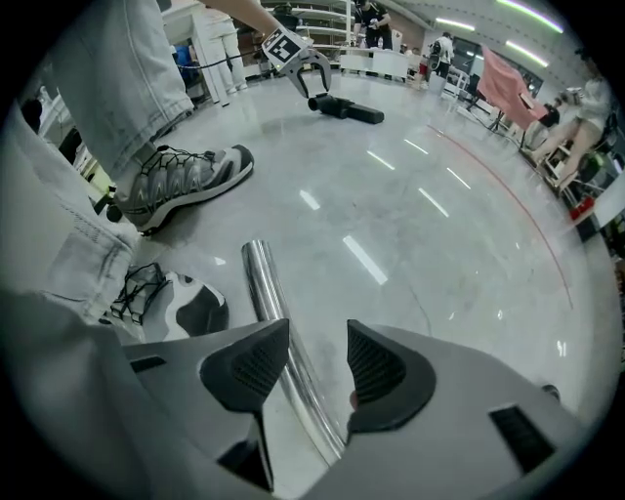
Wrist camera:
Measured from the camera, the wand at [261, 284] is 5.4 inches away.
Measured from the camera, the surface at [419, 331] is 5.2 inches away.
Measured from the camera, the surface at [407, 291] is 6.0 inches away.
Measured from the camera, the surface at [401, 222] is 7.6 inches away.
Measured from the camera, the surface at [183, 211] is 9.1 inches away.
